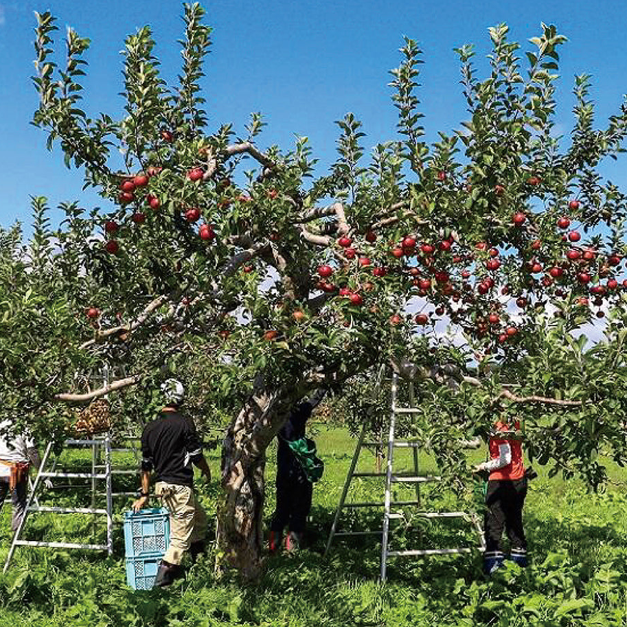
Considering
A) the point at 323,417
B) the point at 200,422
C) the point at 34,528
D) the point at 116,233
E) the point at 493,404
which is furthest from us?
the point at 323,417

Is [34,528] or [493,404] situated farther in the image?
[34,528]

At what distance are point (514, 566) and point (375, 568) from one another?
1.91 meters

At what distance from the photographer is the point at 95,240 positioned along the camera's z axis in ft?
20.8

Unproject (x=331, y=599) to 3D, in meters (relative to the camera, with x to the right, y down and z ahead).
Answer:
(0.16, 2.55, 6.97)

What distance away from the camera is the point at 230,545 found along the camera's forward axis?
293 inches

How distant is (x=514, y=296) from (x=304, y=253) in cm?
181

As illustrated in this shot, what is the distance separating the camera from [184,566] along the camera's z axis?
24.9 feet

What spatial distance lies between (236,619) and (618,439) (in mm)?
3410

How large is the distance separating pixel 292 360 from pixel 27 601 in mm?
3296

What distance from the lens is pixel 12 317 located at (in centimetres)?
521

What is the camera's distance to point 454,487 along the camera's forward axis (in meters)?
6.05

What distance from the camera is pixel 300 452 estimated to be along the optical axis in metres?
8.94

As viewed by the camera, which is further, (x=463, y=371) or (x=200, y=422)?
(x=200, y=422)

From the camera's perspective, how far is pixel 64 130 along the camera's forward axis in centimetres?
533

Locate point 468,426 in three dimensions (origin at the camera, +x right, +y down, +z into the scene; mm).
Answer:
(1002, 731, 5027)

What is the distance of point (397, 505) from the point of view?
33.2 feet

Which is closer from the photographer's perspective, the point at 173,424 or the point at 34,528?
the point at 173,424

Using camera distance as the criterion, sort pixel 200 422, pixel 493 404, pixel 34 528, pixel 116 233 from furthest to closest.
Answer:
pixel 200 422 → pixel 34 528 → pixel 116 233 → pixel 493 404

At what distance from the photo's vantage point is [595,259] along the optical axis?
6.08 meters

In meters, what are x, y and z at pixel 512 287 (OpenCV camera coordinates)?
(1.64, -0.21, 6.40)

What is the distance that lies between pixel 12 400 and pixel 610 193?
510 centimetres

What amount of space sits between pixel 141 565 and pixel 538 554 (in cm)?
457
